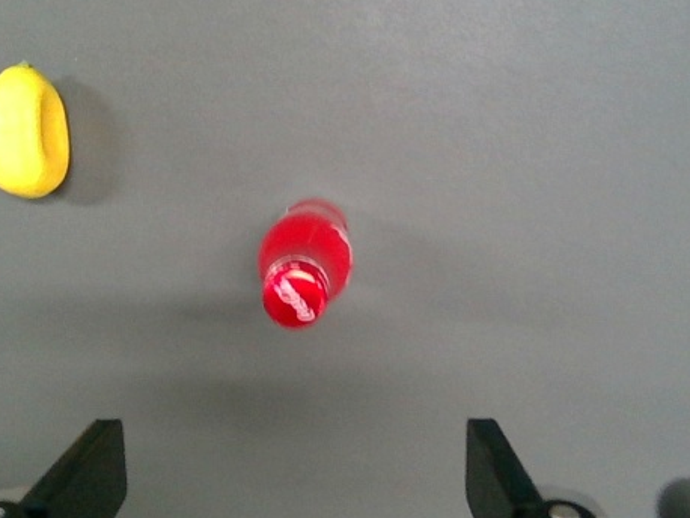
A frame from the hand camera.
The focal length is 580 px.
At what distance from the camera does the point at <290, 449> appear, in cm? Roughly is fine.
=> about 45 cm
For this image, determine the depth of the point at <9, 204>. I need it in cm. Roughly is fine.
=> about 40 cm
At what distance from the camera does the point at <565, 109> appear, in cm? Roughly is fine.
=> about 41 cm
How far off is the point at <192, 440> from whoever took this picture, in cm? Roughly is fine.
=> about 44 cm
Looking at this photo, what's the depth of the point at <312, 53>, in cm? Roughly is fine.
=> about 39 cm
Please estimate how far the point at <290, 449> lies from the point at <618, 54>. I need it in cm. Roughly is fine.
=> about 37 cm
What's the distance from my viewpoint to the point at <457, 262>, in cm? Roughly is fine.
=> about 43 cm
